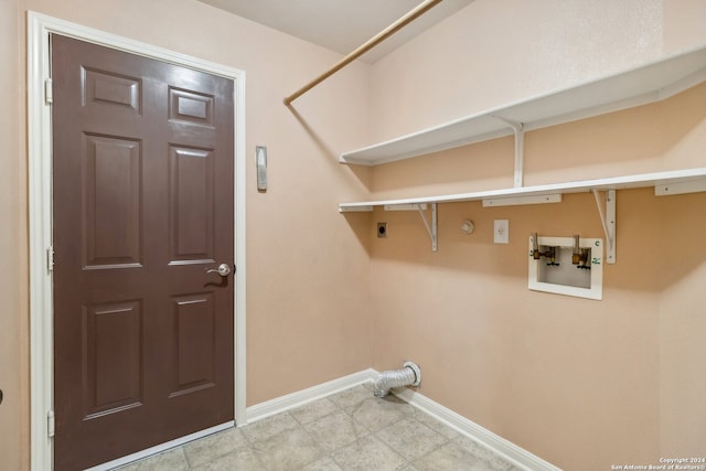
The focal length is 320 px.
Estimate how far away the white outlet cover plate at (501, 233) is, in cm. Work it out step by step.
Opposite edges: (501, 219), (501, 243)
Actual size ≈ 13.8 cm
Size in the image = 243 − 219 = 24 px
Depth = focal length × actual size / size in the image = 320 × 13.8 / 24 = 184.0 cm
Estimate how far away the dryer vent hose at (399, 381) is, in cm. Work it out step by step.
Opposite edges: (372, 386), (421, 371)
Actual size ≈ 35.9 cm
Size in the image = √((421 − 372)² + (386 − 371)²) = 51 px
Depth = focal length × actual size / size in the image = 320 × 35.9 / 51 = 225.3 cm
